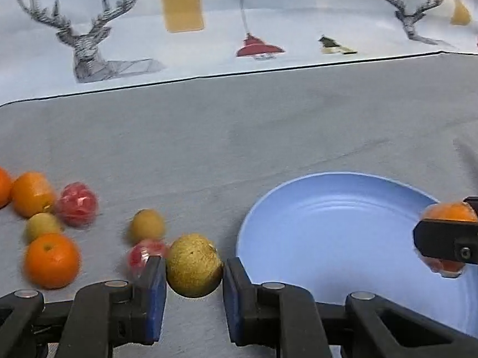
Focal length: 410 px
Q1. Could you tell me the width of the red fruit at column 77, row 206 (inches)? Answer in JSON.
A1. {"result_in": 1.2}

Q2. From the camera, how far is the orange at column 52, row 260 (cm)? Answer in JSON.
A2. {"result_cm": 25.3}

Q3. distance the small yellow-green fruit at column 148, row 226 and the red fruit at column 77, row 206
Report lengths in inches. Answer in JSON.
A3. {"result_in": 2.3}

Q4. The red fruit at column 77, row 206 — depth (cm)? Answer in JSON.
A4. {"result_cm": 30.4}

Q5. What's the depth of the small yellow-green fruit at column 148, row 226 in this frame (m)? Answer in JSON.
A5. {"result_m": 0.294}

